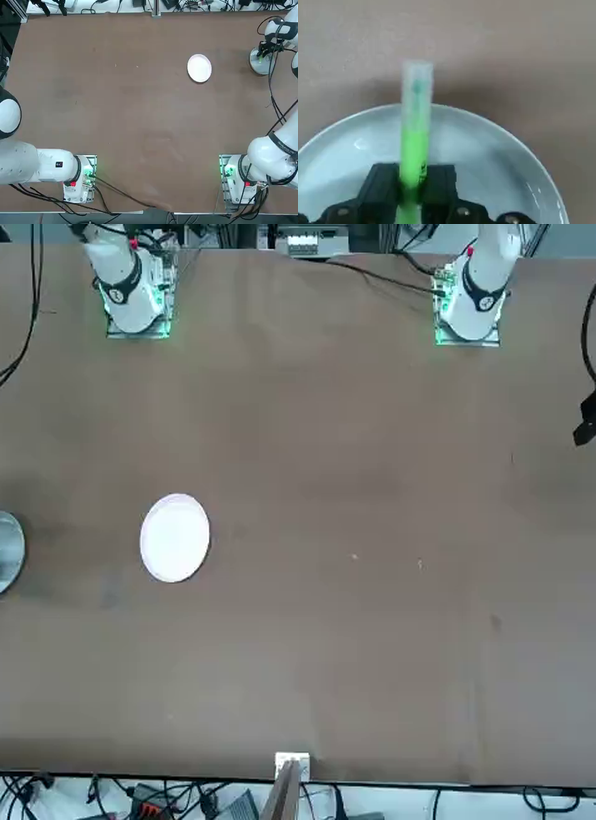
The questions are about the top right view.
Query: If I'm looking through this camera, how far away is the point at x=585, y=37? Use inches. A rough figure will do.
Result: It's roughly 7 inches from the lens.
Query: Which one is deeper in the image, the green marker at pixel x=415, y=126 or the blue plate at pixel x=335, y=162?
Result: The blue plate is deeper.
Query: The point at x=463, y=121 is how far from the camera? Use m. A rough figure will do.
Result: The depth is 0.16 meters.
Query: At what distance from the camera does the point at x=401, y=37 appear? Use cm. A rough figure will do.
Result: The depth is 17 centimeters.
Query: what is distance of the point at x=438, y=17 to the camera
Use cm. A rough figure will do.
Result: 17 centimeters, roughly.
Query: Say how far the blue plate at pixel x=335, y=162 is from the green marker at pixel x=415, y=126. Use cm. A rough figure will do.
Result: roughly 7 centimeters
